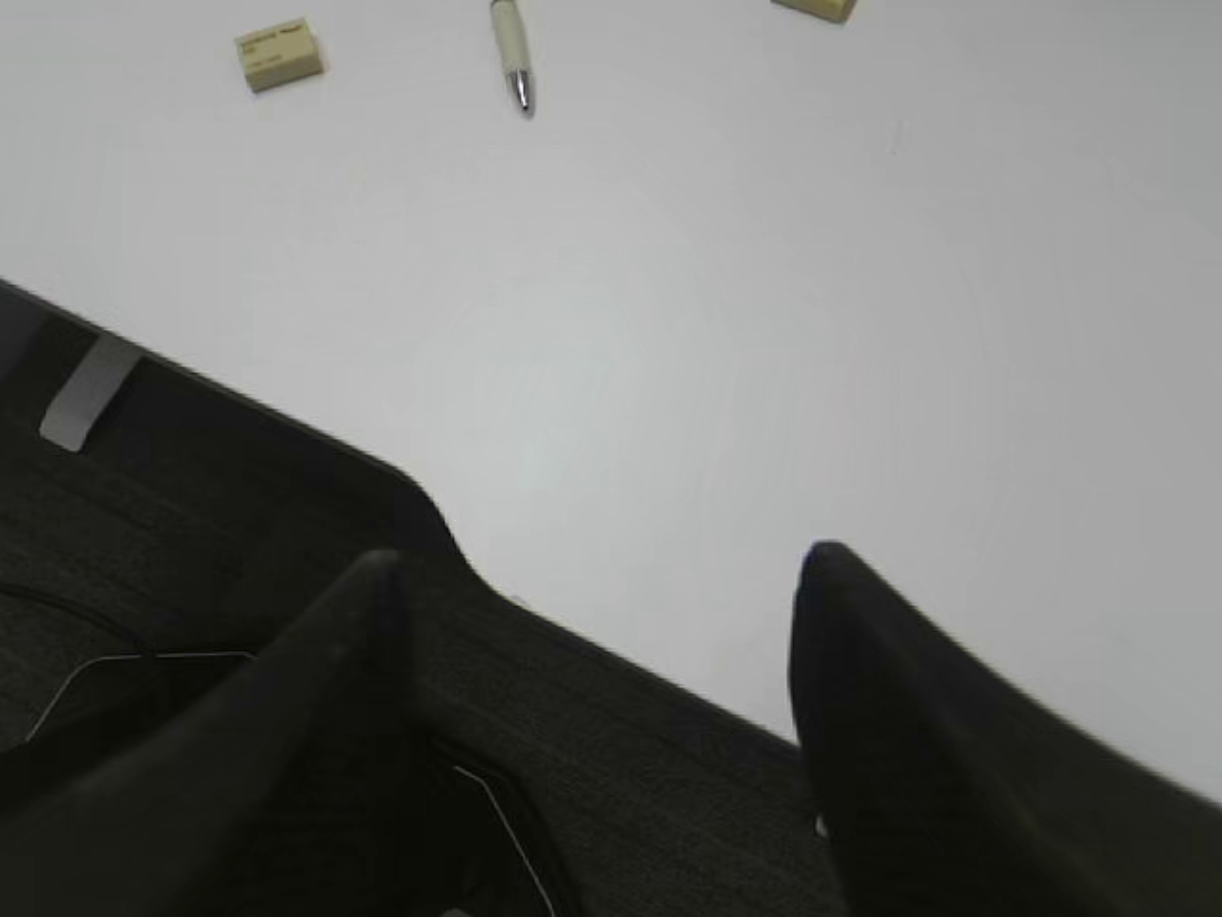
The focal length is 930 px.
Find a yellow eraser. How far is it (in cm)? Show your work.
Position in the image: (277, 56)
Endpoints: (244, 66), (316, 42)
Size in the image = √((316 - 244)² + (66 - 42)²) = 76 px
Physical size ≈ 3.1 cm
Distance = focal length · physical size / size in the image = 930 · 3.1 / 76 = 37.9 cm
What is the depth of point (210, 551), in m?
1.097
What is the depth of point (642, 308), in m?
0.357
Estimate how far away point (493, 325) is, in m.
0.356
